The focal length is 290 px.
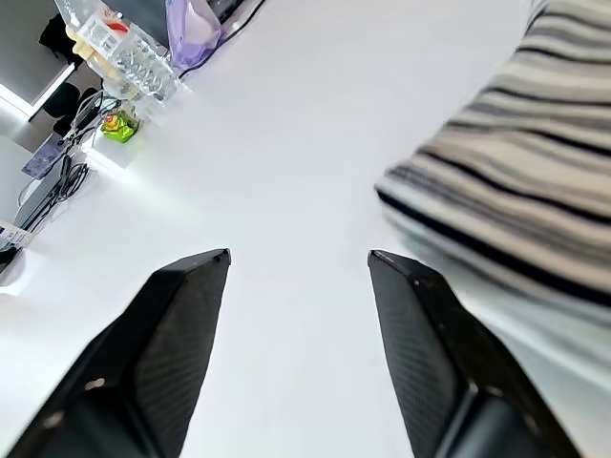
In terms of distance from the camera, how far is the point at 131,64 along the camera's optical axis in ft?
1.597

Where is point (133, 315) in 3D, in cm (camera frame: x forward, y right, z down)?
(6.0, -3.6, 1.5)

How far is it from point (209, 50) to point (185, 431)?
63.1 cm

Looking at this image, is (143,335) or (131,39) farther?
(131,39)

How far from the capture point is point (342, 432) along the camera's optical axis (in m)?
0.106

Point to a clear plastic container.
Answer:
(120, 52)

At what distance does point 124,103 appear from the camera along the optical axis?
0.579m

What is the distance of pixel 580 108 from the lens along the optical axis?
0.109 meters

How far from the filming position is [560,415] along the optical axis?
0.081 metres

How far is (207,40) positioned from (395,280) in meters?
0.616

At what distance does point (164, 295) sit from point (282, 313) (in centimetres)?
9.1

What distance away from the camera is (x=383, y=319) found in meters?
0.091

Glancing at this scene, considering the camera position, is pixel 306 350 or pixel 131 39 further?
pixel 131 39

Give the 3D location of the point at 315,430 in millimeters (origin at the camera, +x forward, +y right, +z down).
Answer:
(113, 3, 72)

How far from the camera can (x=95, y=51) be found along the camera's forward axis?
49.5 cm

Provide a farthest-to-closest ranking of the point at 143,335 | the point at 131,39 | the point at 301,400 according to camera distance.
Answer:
1. the point at 131,39
2. the point at 301,400
3. the point at 143,335

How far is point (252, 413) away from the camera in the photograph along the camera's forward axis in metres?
0.131

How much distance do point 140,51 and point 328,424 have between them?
61.4cm
